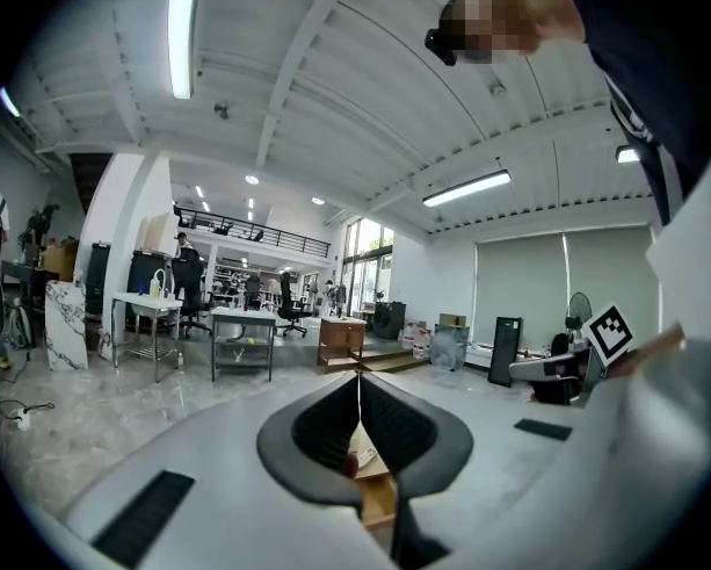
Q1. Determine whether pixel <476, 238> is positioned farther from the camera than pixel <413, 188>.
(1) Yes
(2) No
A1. 1

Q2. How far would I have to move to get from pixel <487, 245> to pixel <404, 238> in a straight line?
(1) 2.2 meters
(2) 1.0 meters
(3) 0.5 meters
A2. 1

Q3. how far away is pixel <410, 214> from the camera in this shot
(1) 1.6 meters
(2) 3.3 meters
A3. 2

